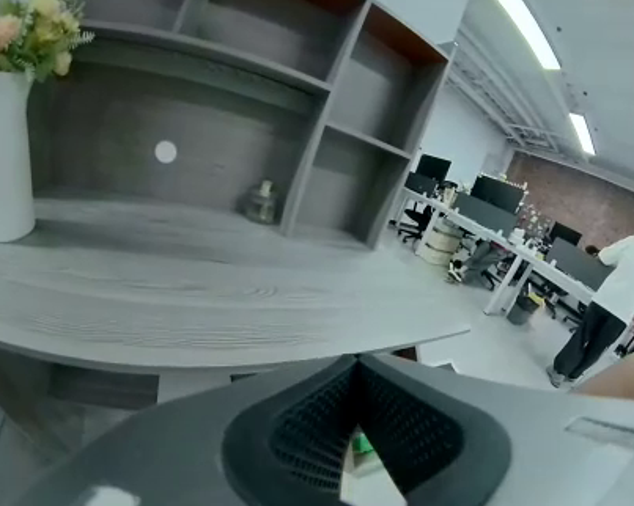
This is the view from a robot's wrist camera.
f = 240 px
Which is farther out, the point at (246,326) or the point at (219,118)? point at (219,118)
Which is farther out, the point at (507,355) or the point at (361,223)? point at (507,355)
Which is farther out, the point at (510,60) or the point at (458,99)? point at (458,99)
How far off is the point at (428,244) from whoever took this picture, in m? 2.82
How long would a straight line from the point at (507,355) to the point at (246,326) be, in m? 2.09
